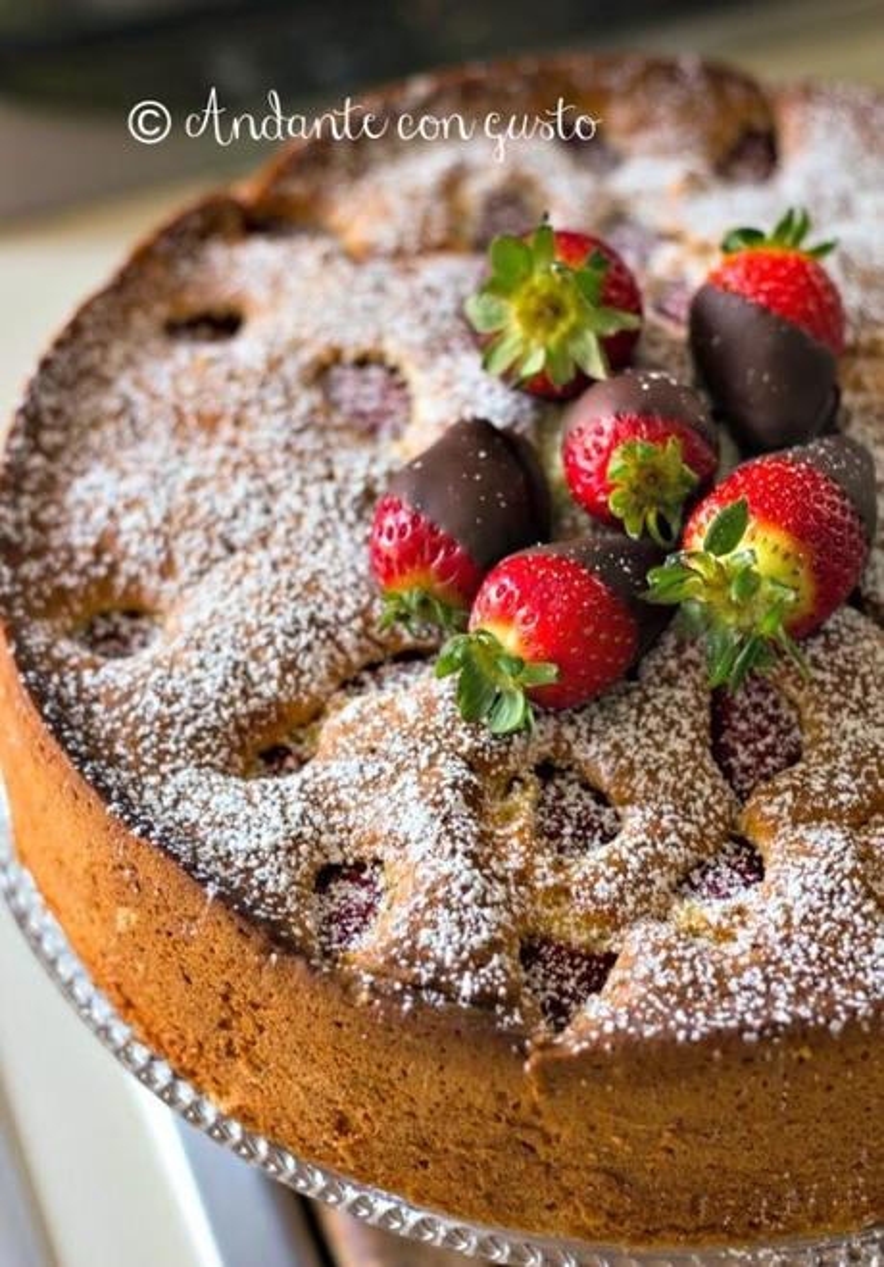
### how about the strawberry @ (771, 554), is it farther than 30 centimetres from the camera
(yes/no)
Yes

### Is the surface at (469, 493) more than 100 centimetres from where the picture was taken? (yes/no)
No

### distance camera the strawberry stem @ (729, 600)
I'd say 42.4 centimetres.

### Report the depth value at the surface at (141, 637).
Depth: 46.9 centimetres.

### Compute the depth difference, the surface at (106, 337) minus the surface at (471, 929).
Just about 10.1 centimetres.

